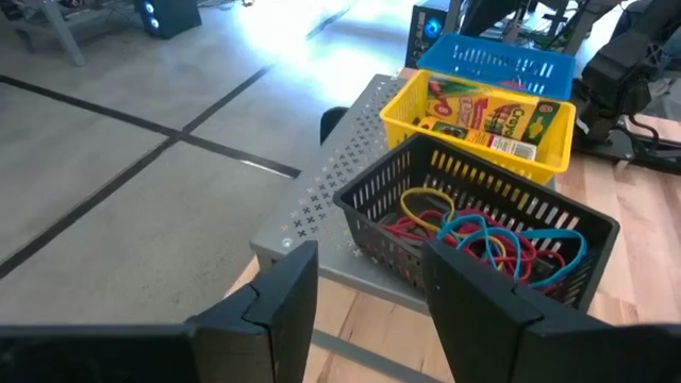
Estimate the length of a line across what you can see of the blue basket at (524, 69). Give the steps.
Physical size ~ 15.5 cm
Edge pixels: (430, 48), (571, 80)
Size in pixels = sqrt((571 - 430)**2 + (80 - 48)**2) = 145 px
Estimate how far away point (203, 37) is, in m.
3.077
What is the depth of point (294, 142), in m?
2.013
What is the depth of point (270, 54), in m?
2.843
